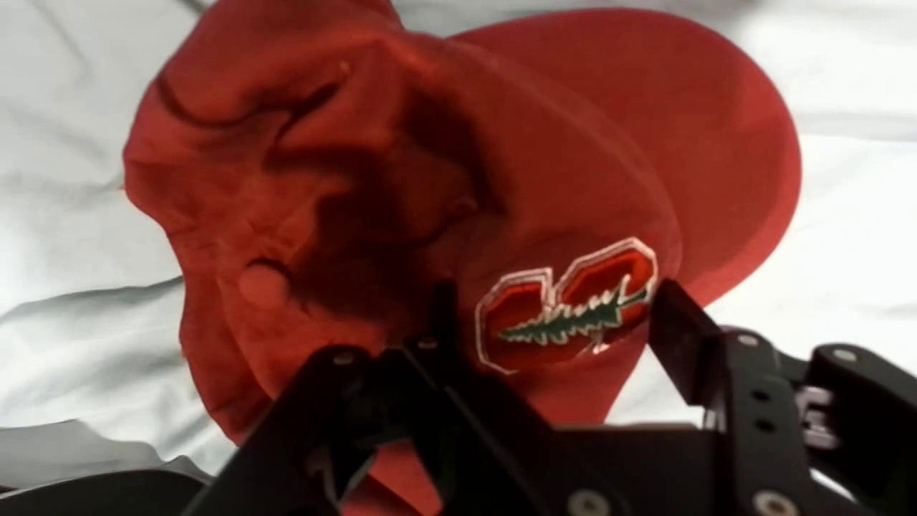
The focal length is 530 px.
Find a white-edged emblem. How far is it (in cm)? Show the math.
Location: (551, 352)
Endpoints: (476, 337), (658, 282)
Size in pixels = √((658 − 476)² + (337 − 282)²) = 190 px
Physical size ≈ 5.5 cm
Depth = focal length × physical size ÷ size in pixels = 530 × 5.5 ÷ 190 = 15.3 cm
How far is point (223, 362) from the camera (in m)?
0.192
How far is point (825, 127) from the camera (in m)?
0.199
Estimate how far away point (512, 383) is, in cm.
14.8
